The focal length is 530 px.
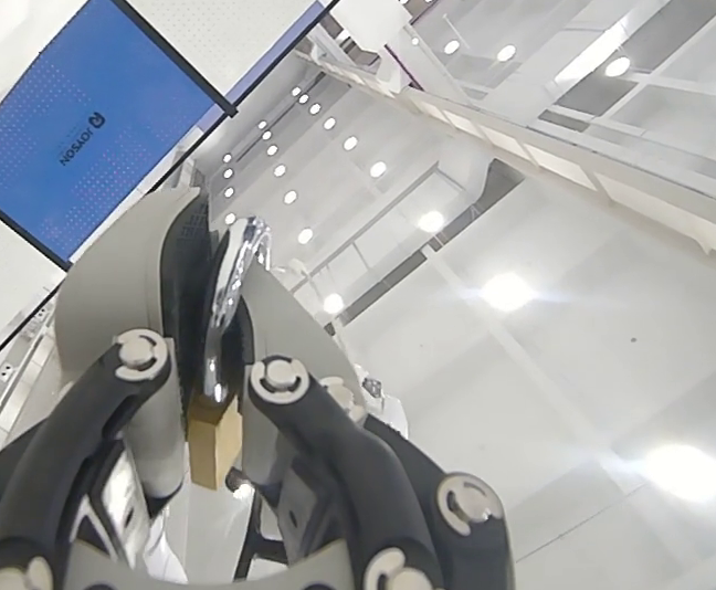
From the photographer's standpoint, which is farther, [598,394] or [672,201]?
[598,394]

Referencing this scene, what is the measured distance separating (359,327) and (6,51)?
1004.4cm

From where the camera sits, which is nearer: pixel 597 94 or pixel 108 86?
pixel 108 86

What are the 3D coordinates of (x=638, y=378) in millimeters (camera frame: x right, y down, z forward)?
(3615, 1074, 8034)

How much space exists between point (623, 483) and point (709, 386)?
157.6 centimetres

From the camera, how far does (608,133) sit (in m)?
8.921

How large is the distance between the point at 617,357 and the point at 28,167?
25.766 ft

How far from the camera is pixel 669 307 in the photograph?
8.057m

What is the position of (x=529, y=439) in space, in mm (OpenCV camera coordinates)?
(2367, 2022, 8431)

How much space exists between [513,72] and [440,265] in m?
3.747

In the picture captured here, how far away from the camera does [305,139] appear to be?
39.818 feet

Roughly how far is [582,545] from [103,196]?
7352 mm

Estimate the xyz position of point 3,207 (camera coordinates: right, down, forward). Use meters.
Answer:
(-2.312, -0.566, 3.042)

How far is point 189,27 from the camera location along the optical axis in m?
2.672

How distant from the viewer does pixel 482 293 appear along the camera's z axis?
970.3 centimetres

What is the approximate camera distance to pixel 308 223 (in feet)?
36.561

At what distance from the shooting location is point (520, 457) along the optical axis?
27.465 feet

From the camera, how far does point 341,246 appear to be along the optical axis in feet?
35.460

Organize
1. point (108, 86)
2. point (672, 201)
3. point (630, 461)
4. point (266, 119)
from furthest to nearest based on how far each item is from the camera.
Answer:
point (266, 119)
point (630, 461)
point (672, 201)
point (108, 86)

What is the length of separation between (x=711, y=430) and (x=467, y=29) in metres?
8.412

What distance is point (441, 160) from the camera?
10780 mm

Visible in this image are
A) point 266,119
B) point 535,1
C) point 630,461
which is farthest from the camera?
point 266,119

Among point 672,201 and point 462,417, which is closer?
point 672,201
